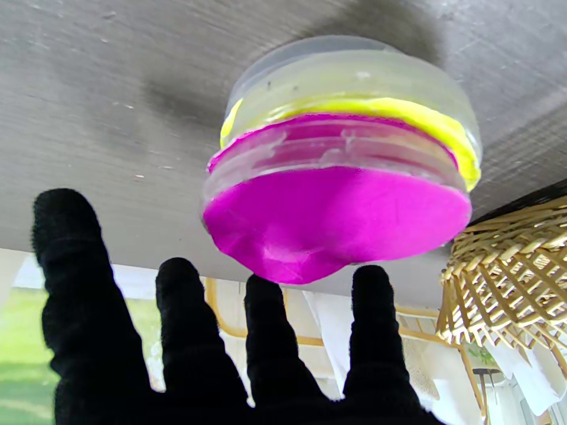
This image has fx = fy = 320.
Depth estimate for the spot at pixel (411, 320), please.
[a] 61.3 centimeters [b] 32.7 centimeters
a

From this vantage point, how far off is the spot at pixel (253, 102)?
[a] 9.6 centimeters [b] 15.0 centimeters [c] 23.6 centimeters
a

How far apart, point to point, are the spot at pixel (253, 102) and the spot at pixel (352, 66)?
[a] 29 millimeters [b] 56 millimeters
a

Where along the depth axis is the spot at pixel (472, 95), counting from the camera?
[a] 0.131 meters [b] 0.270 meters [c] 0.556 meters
a

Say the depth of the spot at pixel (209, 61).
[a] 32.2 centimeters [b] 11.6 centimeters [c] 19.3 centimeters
b

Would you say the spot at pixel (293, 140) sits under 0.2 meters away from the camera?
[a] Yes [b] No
a

